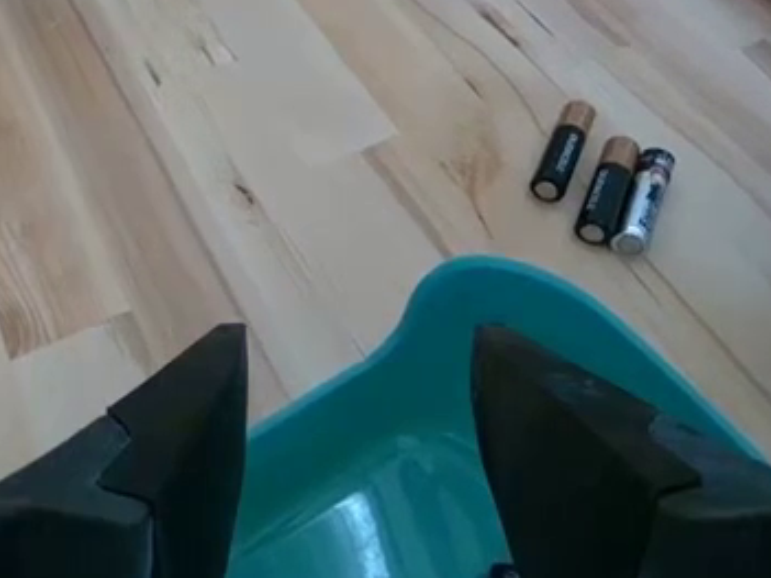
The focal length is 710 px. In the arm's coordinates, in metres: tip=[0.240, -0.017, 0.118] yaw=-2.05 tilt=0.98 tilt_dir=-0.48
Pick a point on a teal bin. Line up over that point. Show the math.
Teal bin: pixel (367, 539)
Going straight down, the gripper lands at: (324, 540)
Error right in the picture ≈ 0.012 m
Error up in the picture ≈ 0.001 m
Picture right, in the arm's axes = (cos(yaw), sin(yaw)) = (cos(-2.05), sin(-2.05)) = (-0.461, -0.887)
Picture up, in the arm's axes = (-sin(yaw), cos(yaw)) = (0.887, -0.461)
Move = error right × picture right + error up × picture up = 0.012 × (-0.461, -0.887) + 0.001 × (0.887, -0.461) = (-0.005, -0.011) m
New position = tip + move = (0.240, -0.017) + (-0.005, -0.011) = (0.235, -0.028) m
Distance to move = √((-0.005)² + (-0.011)²) = 0.012 m
Lined up before the move (within 0.02 m)? 0.012 < 0.02, so yes
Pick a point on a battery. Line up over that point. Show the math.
Battery: pixel (655, 161)
Going straight down, the gripper lands at: (324, 540)
Error right in the picture ≈ 0.132 m
Error up in the picture ≈ 0.138 m
Picture right, in the arm's axes = (cos(yaw), sin(yaw)) = (cos(-2.05), sin(-2.05)) = (-0.461, -0.887)
Picture up, in the arm's axes = (-sin(yaw), cos(yaw)) = (0.887, -0.461)
Move = error right × picture right + error up × picture up = 0.132 × (-0.461, -0.887) + 0.138 × (0.887, -0.461) = (0.062, -0.181) m
New position = tip + move = (0.240, -0.017) + (0.062, -0.181) = (0.302, -0.198) m
Distance to move = √(0.062² + (-0.181)²) = 0.191 m
Lined up before the move (within 0.02 m)? 0.191 ≥ 0.02, so no
